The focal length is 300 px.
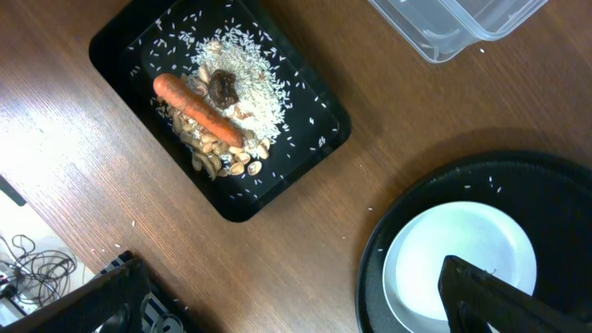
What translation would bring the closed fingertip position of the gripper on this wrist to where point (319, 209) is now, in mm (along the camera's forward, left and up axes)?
(290, -30, -21)

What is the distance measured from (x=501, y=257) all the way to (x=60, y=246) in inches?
59.09

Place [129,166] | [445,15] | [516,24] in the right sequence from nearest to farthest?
[516,24], [445,15], [129,166]

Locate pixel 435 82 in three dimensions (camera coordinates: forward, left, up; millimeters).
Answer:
(365, -169, 103)

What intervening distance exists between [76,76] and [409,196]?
0.443 metres

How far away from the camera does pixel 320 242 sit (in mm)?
390

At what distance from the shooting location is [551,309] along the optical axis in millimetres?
62

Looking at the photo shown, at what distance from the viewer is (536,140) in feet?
1.212

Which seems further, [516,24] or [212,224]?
[212,224]

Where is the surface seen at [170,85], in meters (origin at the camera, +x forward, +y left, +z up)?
(0.339, 0.143, 0.092)

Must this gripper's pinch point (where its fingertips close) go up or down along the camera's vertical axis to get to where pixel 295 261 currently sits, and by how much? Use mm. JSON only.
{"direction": "down", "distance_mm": 90}

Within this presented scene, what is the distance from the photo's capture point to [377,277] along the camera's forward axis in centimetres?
38.8

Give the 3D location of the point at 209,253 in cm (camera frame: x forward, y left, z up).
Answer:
(39.6, 11.6, -11.4)

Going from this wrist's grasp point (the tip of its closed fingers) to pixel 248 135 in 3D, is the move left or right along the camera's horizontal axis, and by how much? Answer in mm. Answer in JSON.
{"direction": "left", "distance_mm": 59}

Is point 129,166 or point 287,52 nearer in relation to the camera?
point 287,52

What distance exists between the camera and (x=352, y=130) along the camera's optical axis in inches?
14.77

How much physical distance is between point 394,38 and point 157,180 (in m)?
0.345

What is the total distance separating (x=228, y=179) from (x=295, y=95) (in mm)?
134

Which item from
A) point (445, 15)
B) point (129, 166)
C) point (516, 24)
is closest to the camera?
point (516, 24)

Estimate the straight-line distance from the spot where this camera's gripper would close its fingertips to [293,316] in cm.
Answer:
35.0

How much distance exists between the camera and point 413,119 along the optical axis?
370 millimetres

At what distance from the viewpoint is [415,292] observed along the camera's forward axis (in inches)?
15.33

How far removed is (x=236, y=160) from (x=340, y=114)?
0.459 ft

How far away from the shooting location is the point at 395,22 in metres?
0.354

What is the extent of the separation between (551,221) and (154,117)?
1.693ft

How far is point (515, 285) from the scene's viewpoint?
1.233ft
